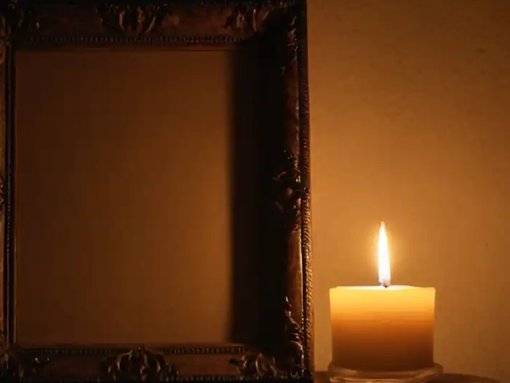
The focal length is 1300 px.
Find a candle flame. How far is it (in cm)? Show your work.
Position in the image: (384, 258)
Edge pixels: (381, 222), (385, 285)
Apparent span = √((385 - 381)² + (285 - 222)²) = 63 px
Actual span ≈ 4.3 cm
Depth = focal length · actual span / apparent span = 1300 · 4.3 / 63 = 88.7 cm
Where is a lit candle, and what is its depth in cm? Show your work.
Position in the image: (383, 327)
Edge pixels: (381, 222), (383, 382)
Apparent span = √((383 - 381)² + (382 - 222)²) = 160 px
Actual span ≈ 10.5 cm
Depth = focal length · actual span / apparent span = 1300 · 10.5 / 160 = 85.3 cm
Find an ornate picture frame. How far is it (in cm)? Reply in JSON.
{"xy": [1, 176], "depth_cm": 86.6}
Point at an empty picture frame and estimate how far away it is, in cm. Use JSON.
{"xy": [136, 192], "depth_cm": 87.9}
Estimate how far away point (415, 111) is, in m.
1.047
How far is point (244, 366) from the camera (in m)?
0.844
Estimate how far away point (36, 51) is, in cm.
89.2
